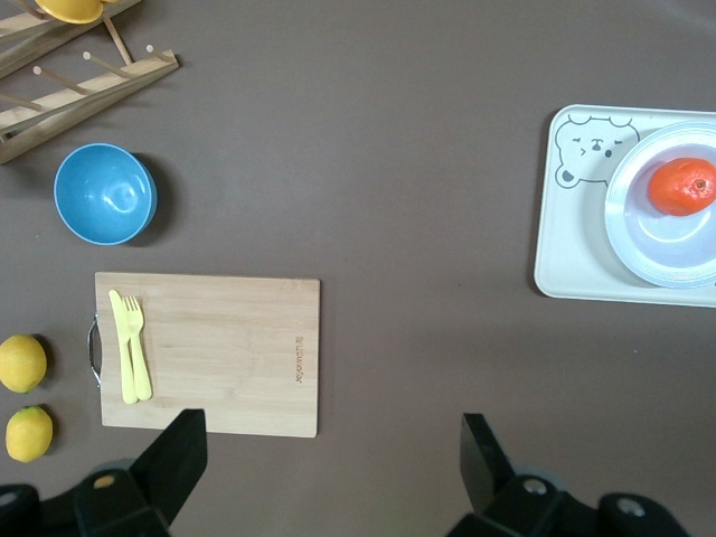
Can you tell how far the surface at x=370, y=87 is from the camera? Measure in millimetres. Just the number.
599
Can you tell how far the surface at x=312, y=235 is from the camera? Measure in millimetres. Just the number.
626
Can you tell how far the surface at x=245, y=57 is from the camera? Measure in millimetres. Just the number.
600
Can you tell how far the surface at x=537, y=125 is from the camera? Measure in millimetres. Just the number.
599
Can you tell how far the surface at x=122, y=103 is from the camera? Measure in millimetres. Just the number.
613
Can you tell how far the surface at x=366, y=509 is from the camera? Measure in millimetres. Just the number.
672
